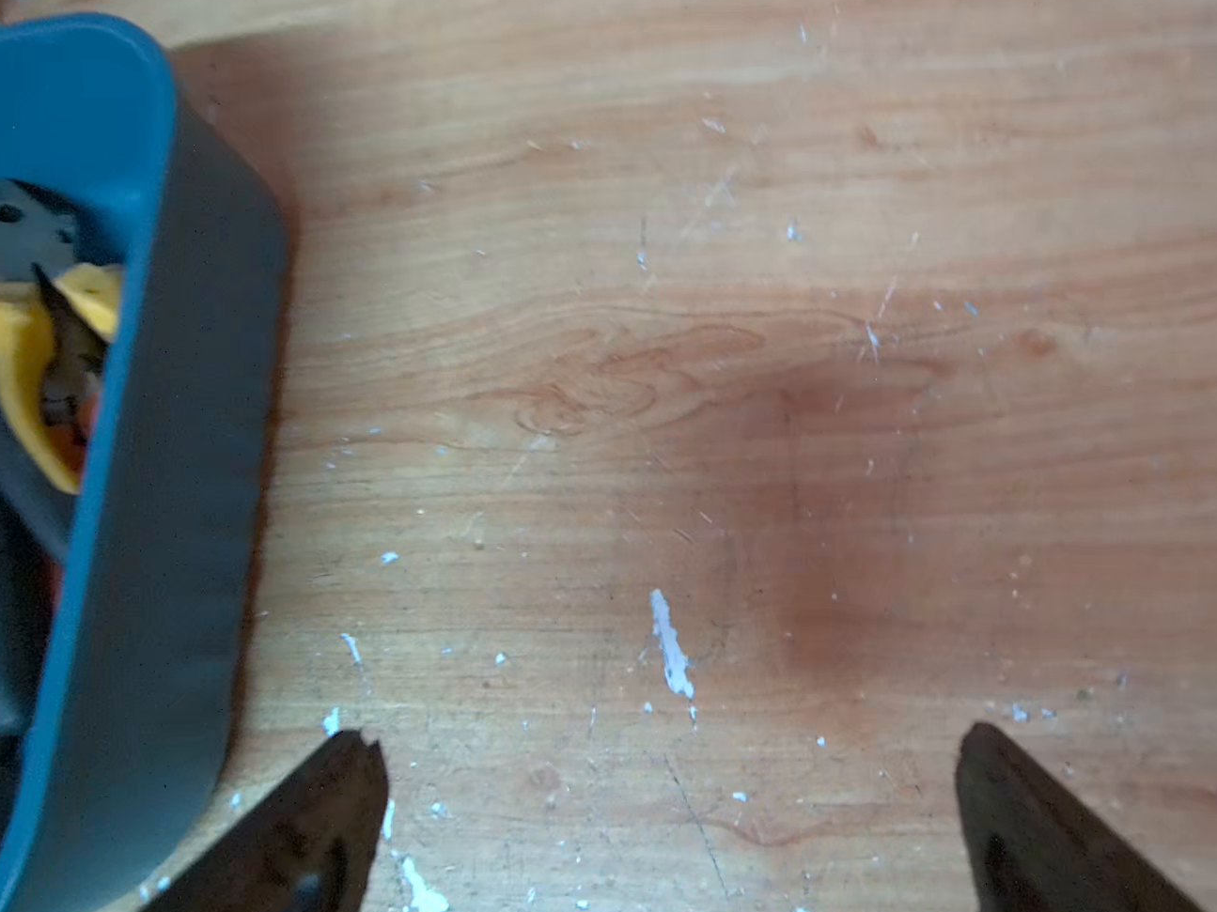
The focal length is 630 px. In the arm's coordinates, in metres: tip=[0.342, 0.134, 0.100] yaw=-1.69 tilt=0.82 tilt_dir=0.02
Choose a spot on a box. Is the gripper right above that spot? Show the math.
Box: pixel (168, 486)
Going straight down, the gripper lands at: (710, 712)
Offset right in the image ≈ -0.141 m
Offset up in the image ≈ 0.053 m
Image right, in the arm's axes = (cos(yaw), sin(yaw)) = (cos(-1.69), sin(-1.69)) = (-0.119, -0.993)
Image up, in the arm's axes = (-sin(yaw), cos(yaw)) = (0.993, -0.119)
Move = offset right × image right + offset up × image up = -0.141 × (-0.119, -0.993) + 0.053 × (0.993, -0.119) = (0.069, 0.134) m
Target = tip + move = (0.342, 0.134) + (0.069, 0.134) = (0.411, 0.268) m
Length of the move = √(0.069² + 0.134²) = 0.151 m
Lined up (within 0.02 m)? 0.151 ≥ 0.02, so no
